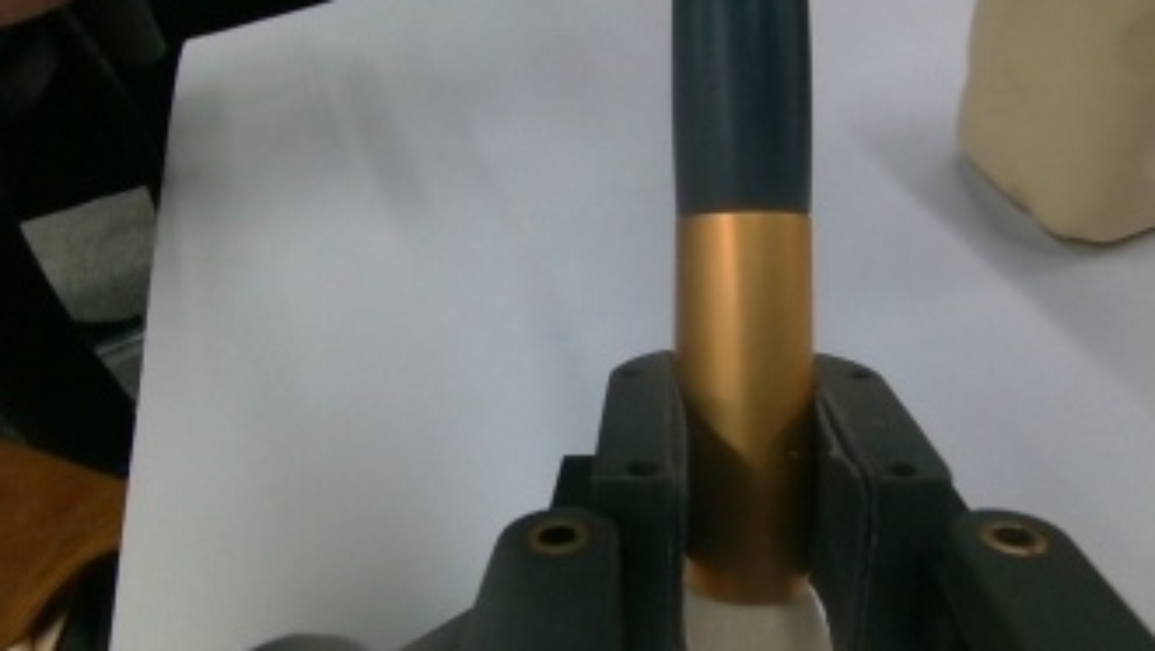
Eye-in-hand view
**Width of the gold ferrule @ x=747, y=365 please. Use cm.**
1.3 centimetres

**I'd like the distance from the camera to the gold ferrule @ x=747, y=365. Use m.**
0.076 metres

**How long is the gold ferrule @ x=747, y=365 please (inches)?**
1.6 inches

